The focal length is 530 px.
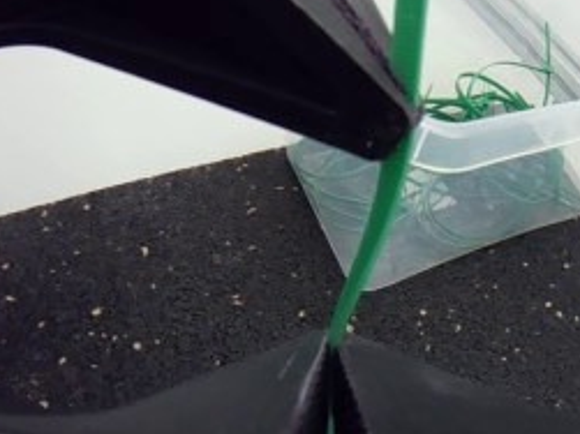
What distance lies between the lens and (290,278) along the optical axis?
343 millimetres

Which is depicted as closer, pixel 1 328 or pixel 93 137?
pixel 1 328

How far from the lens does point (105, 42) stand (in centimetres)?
8.5

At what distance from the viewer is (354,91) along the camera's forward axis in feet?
0.231

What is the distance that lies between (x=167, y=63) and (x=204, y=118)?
354mm

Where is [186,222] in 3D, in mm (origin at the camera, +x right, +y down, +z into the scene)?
(-72, 4, 360)

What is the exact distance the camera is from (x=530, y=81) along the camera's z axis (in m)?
0.411

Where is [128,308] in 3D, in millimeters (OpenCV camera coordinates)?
(-103, 58, 320)

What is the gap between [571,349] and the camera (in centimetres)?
32.7

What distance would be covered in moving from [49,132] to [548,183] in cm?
38.4

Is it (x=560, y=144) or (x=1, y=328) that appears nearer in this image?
(x=560, y=144)

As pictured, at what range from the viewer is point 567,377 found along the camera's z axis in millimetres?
314

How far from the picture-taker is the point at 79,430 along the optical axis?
0.140ft

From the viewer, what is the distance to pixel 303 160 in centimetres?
37.1

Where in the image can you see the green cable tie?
(368,243)

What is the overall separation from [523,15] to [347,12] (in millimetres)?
398

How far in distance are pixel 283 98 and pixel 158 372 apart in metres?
0.259

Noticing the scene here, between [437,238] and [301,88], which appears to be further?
[437,238]
